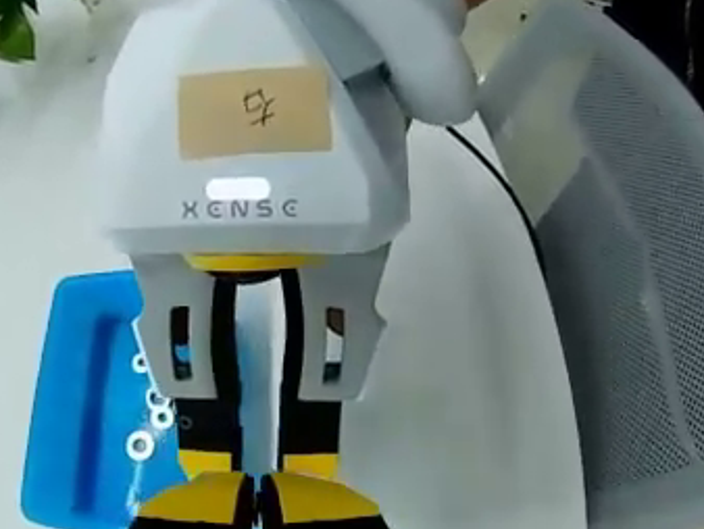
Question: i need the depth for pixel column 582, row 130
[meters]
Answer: 0.358 m or so.

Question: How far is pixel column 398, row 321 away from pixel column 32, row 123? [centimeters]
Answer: Straight line: 49.6 cm.

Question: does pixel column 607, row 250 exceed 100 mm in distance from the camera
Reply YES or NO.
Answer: YES

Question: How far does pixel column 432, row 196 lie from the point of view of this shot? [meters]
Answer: 0.369 m.

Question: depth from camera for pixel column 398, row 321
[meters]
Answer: It's about 0.308 m away.

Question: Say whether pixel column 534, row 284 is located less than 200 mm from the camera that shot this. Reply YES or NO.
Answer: NO

